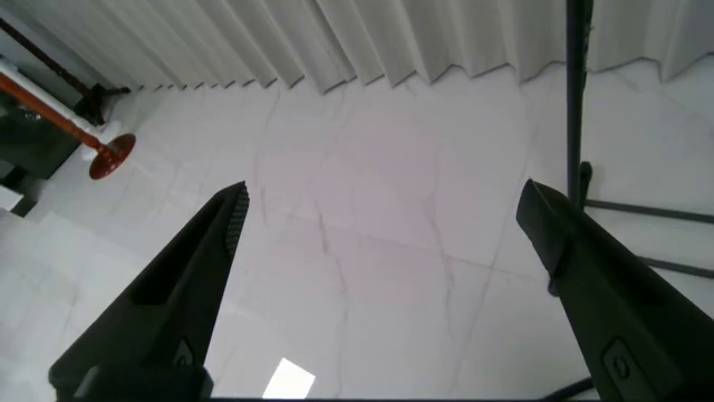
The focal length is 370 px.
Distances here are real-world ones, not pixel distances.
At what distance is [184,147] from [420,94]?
1.406 meters

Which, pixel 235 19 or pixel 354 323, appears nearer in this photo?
pixel 354 323

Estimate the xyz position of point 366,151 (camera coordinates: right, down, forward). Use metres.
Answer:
(0.048, -0.205, 1.484)

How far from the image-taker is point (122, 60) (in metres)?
2.650

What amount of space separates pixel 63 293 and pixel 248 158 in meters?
1.195

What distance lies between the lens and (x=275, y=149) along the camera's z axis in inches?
68.94

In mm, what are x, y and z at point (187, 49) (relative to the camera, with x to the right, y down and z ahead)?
(-991, -905, 2156)

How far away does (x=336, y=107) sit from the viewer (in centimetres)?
172.4

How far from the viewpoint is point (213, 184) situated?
70.02 inches

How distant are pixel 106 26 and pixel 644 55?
286.9 cm

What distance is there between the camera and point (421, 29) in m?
1.360

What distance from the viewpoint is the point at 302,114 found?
1806 millimetres

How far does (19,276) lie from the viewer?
84.99 inches

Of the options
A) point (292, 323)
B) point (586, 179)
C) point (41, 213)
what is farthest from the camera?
point (41, 213)

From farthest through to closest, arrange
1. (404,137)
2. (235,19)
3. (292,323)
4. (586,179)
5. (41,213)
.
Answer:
(41,213), (235,19), (404,137), (292,323), (586,179)

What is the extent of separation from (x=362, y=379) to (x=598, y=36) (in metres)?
1.264

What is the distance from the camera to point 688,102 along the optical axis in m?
1.045

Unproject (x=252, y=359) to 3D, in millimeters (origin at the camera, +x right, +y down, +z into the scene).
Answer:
(-333, 514, 1187)

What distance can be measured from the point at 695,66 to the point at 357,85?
47.71 inches

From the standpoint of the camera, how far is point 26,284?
6.797ft

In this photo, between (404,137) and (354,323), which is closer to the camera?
(354,323)

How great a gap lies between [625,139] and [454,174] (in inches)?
19.66

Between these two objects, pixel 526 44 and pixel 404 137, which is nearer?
pixel 526 44
